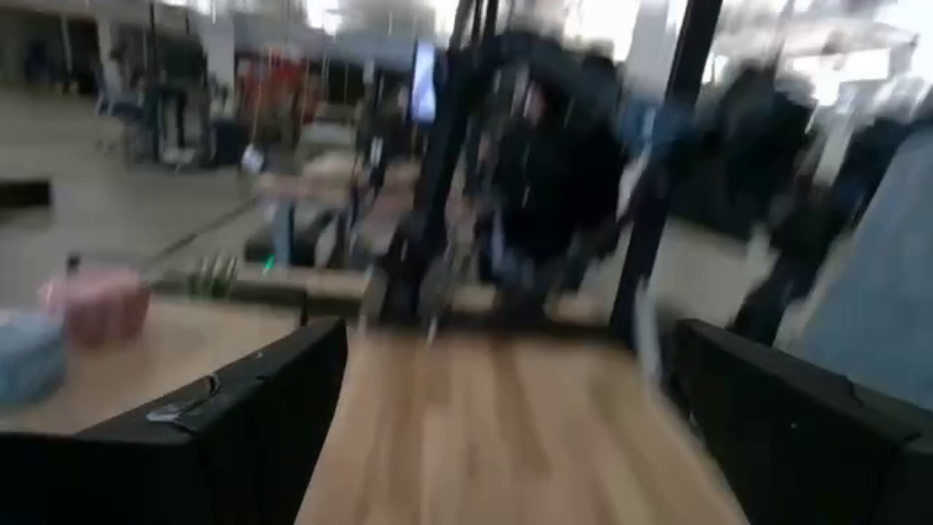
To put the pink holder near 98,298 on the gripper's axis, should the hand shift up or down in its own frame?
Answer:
down
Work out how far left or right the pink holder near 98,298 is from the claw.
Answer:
10.7 in to the left
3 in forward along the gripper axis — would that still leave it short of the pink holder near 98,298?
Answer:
yep
